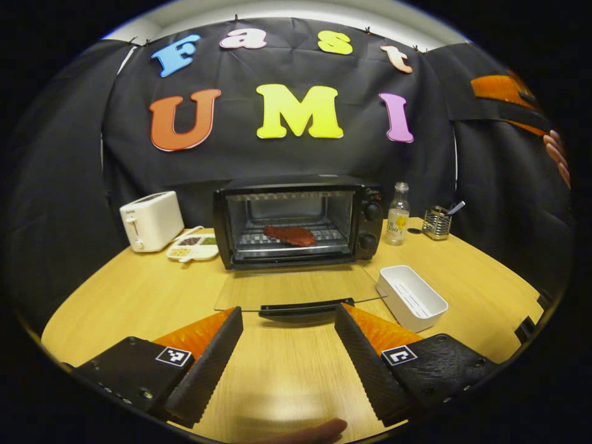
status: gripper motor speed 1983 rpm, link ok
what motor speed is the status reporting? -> 1983 rpm
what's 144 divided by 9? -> 16
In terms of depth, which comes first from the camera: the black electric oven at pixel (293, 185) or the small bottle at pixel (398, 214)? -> black electric oven
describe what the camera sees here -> A two-jawed gripper faces an open black toaster oven with a reddish-brown piece of food inside, on a wooden table with a white toaster, a bottle and a white tray, in front of a black curtain with colourful letters.
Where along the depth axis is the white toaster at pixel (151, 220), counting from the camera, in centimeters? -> 43.0
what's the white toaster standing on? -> the wooden table
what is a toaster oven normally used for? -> heating, toasting or baking food
